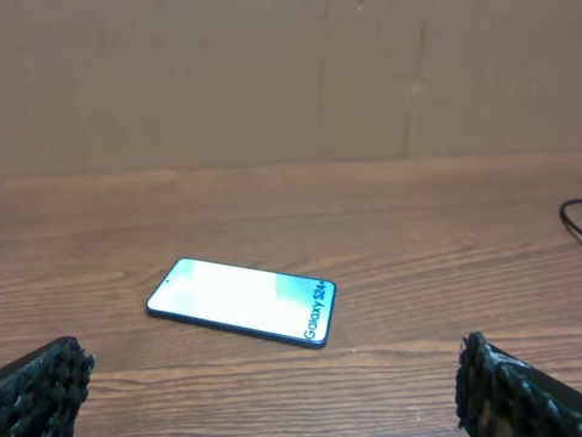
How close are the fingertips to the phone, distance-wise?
I estimate 24.7 centimetres.
